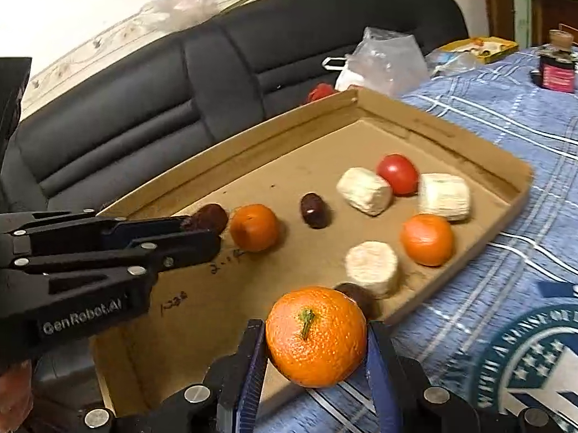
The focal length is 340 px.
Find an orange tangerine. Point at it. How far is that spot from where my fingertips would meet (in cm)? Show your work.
Where the fingertips would meet: at (314, 334), depth ≈ 12.9 cm
Orange tangerine: at (315, 335), depth ≈ 10.3 cm
Ahead = object depth - fingertip depth = 10.3 - 12.9 = -2.6 cm
Right of the fingertips ≈ 0.0 cm
Down from the fingertips ≈ -0.7 cm
Distance = √(ahead² + right² + down²) = √((-2.6)² + 0.0² + (-0.7)²) = 2.7 cm
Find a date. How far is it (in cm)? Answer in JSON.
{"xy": [212, 217], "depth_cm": 18.8}
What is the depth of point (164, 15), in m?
0.79
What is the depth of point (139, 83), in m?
0.85
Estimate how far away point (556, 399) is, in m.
0.13
